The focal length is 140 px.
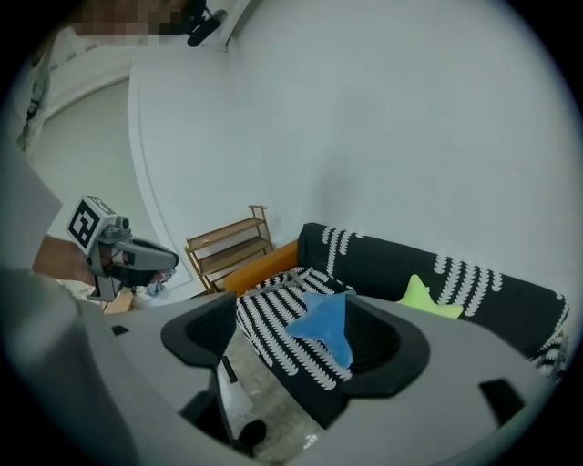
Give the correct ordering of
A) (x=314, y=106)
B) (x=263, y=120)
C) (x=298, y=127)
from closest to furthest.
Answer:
(x=314, y=106), (x=298, y=127), (x=263, y=120)

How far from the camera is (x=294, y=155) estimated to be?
84.0 cm

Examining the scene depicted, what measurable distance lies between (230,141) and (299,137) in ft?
2.519

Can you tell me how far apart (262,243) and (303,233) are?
46.6 cm

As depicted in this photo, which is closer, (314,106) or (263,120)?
(314,106)

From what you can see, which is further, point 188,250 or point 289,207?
point 289,207

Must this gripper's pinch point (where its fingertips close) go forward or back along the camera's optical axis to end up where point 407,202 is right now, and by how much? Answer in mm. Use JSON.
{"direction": "forward", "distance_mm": 355}

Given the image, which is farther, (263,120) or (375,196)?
(263,120)

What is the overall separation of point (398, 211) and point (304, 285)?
0.637 metres

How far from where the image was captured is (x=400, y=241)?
1.769ft

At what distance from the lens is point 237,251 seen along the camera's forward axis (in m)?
1.156

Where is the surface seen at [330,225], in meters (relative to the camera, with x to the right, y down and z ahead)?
(0.238, -0.050, 0.847)

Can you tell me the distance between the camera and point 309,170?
807mm

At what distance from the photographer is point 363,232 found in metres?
0.679

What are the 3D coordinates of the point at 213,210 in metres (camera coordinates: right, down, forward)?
(-0.724, -0.207, 1.154)

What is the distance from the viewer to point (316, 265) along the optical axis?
2.978ft

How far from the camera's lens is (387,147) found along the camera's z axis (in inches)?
17.23

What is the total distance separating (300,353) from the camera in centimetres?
44.5

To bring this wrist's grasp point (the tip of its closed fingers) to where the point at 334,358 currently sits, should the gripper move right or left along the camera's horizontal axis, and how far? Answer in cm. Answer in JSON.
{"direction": "right", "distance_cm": 14.3}

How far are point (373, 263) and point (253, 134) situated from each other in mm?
1365

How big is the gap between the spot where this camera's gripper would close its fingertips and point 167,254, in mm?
209

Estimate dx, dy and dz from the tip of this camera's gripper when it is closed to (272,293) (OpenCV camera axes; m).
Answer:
(-0.109, 0.306, 0.665)

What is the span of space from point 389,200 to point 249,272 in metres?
0.824

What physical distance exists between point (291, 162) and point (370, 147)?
1.751 ft

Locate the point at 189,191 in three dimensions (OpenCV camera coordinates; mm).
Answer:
(-884, -359, 999)

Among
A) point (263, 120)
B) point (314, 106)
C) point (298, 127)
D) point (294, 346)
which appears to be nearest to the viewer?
point (294, 346)

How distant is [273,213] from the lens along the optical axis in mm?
1312
